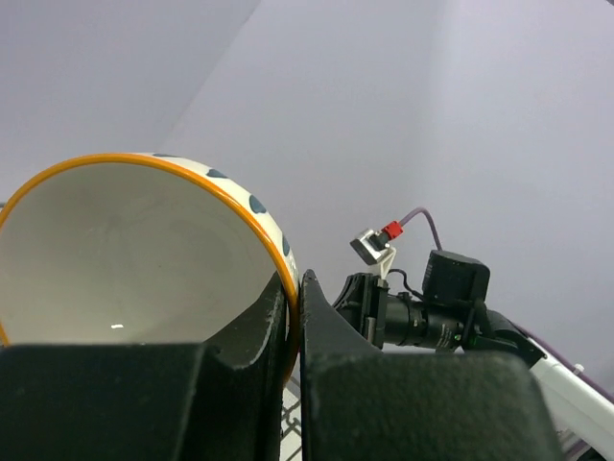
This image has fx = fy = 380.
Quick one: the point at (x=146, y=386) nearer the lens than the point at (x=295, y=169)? Yep.
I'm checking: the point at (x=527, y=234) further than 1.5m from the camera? Nope.
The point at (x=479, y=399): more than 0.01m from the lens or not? Yep.
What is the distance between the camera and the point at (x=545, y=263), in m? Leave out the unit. 0.723
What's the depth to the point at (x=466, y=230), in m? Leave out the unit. 0.739
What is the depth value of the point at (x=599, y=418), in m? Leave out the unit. 0.424
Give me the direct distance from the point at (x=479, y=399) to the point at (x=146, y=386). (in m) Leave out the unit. 0.030
